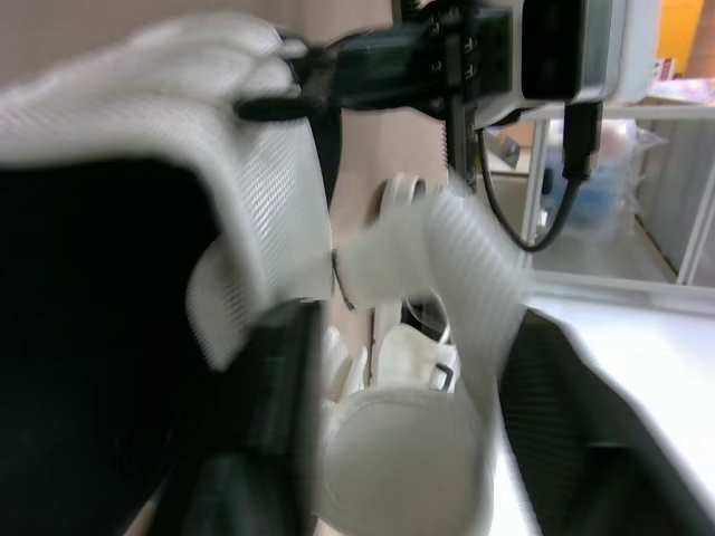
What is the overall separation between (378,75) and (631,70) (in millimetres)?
84

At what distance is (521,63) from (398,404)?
5.02 inches

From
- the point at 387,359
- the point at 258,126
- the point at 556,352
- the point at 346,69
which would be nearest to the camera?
the point at 556,352

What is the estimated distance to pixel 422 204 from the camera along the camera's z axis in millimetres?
89

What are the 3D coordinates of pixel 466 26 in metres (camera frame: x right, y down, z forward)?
(0.036, -0.082, 0.146)

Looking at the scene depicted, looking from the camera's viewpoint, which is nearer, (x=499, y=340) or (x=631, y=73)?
(x=499, y=340)

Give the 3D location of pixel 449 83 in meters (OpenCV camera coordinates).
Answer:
(0.031, -0.064, 0.149)

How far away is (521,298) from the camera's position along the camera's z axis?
74mm

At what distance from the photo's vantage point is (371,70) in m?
0.137

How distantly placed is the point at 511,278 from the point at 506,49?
11.5 centimetres

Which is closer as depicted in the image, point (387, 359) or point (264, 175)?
point (264, 175)

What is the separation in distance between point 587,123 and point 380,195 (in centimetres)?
20.9

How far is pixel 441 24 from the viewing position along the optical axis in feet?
0.477

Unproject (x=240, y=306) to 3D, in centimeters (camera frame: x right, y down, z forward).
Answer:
(-2.3, 0.7, 8.5)

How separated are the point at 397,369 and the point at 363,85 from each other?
236 mm

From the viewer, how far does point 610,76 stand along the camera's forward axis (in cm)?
14.2

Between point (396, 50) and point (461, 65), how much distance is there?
25mm

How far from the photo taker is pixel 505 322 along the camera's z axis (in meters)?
0.074

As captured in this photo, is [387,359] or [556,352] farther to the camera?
[387,359]

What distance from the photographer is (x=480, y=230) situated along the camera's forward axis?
0.261 ft

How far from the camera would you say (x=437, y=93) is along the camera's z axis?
0.497ft

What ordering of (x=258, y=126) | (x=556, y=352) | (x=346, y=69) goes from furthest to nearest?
(x=346, y=69) → (x=258, y=126) → (x=556, y=352)

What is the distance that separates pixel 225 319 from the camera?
0.293 feet
